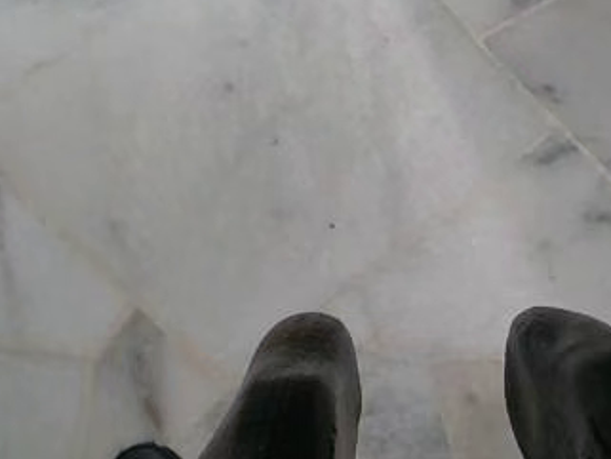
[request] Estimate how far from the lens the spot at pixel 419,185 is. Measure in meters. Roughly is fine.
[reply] 0.69m
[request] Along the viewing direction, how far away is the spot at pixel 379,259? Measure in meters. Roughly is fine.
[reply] 0.68m
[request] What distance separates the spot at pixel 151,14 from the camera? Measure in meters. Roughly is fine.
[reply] 0.72m
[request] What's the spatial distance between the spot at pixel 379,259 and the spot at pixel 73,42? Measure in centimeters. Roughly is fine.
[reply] 33cm
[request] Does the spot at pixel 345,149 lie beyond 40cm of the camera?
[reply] yes
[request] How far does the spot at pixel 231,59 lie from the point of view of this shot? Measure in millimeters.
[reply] 711mm
